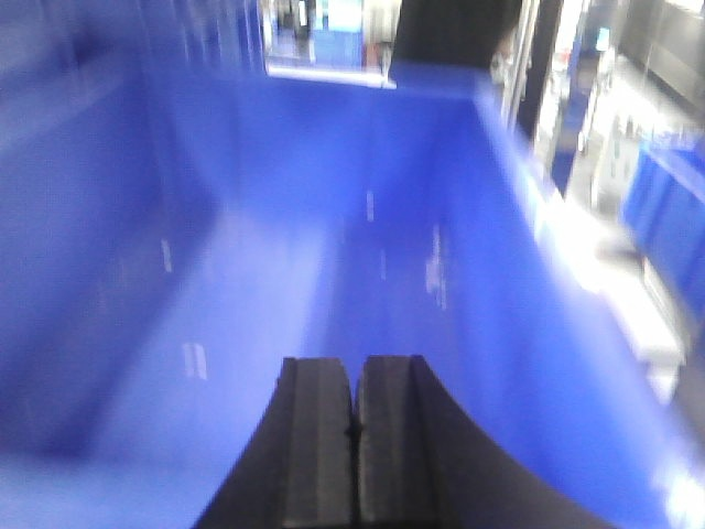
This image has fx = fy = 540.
[request] How far is the spot at pixel (110, 196) from me, looking through this camera in mm? A rough figure will do.
[reply] 487
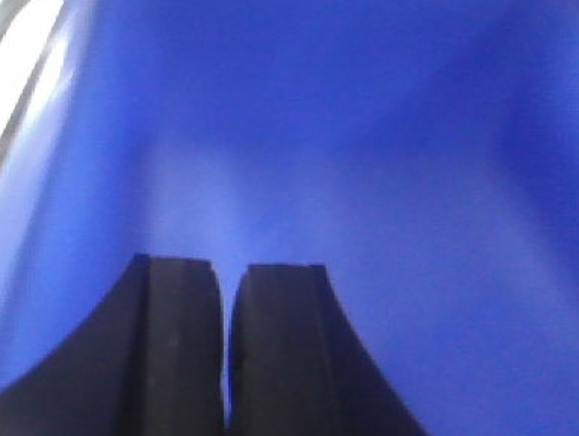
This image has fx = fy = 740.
[request] How far is the spot at pixel (383, 188) from me, looking through this camera in mm? A rough figure will do.
[reply] 615
